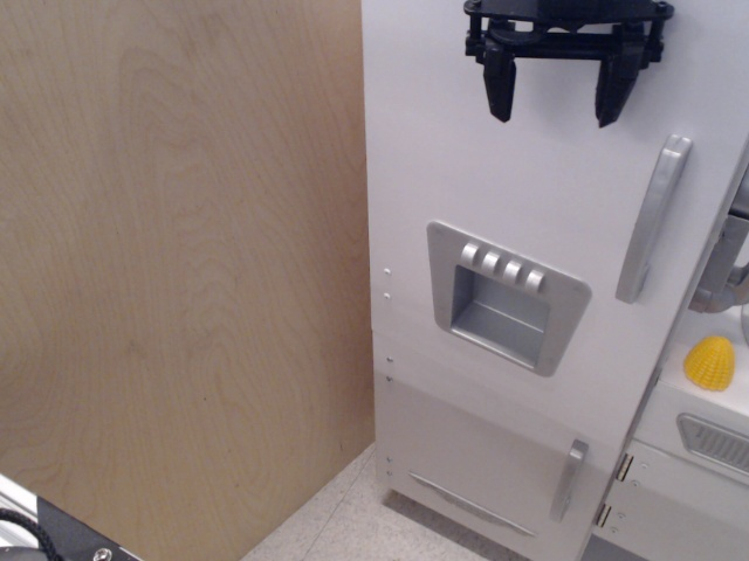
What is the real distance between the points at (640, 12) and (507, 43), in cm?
6.7
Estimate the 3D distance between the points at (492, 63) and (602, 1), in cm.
6.2
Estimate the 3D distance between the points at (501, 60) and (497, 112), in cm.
3.6
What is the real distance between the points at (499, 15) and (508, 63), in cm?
2.6
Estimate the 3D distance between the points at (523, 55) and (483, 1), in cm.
3.6
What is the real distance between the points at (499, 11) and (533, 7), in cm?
1.7
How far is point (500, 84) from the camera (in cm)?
38.8
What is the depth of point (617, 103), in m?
0.386
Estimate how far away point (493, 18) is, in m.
0.365
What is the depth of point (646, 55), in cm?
37.0
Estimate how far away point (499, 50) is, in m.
0.371
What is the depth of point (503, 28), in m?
0.373
